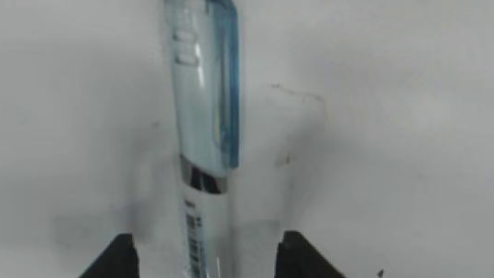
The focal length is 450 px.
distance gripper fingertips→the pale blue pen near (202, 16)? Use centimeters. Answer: approximately 6.0 cm
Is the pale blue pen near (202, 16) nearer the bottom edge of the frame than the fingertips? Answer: no
